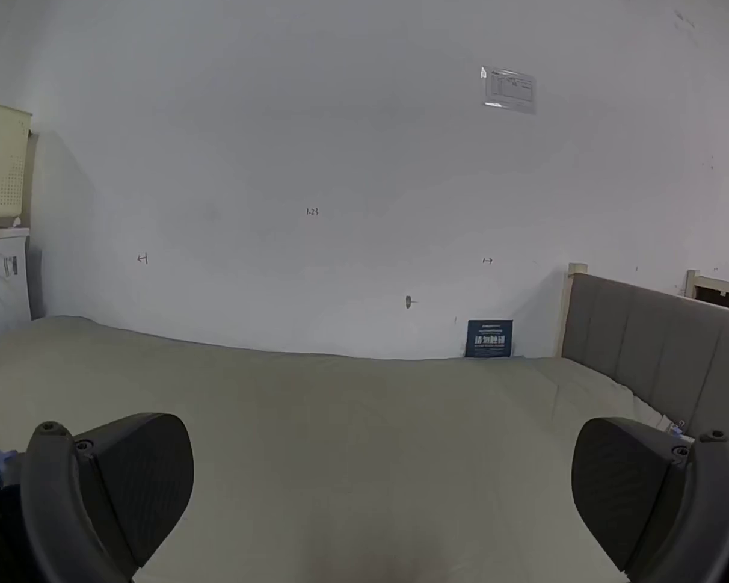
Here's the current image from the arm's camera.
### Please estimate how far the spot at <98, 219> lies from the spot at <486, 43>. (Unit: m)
Around 1.651 meters

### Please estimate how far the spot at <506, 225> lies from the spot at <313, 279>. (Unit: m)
Around 0.701 meters

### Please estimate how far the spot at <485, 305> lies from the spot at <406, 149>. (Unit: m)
Around 0.616 meters

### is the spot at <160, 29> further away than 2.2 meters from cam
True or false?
False

